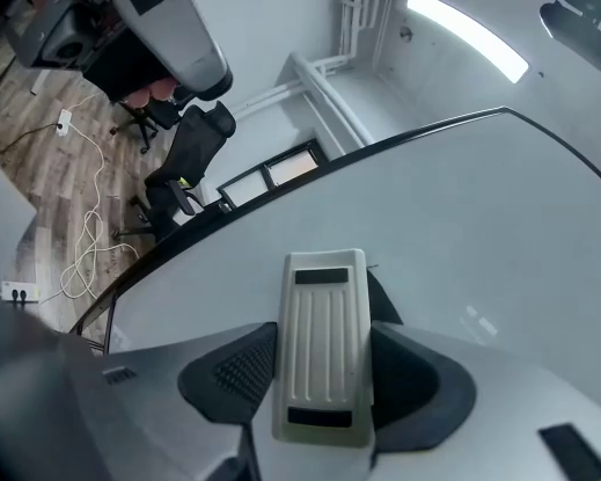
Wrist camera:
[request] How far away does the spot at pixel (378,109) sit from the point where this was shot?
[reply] 179.2 cm.
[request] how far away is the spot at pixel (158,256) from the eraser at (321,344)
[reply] 28.5 cm.
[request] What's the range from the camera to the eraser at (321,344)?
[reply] 8.3 cm.
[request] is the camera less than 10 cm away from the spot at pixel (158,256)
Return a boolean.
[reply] False
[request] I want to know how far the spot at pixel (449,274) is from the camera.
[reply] 9.6 cm.
